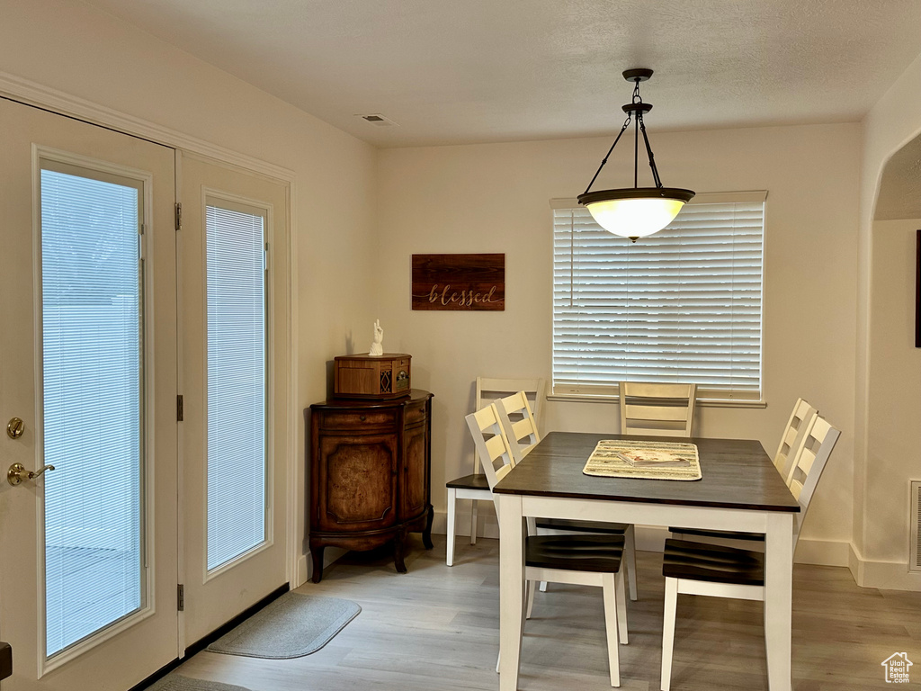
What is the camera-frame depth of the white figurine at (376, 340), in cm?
435.5
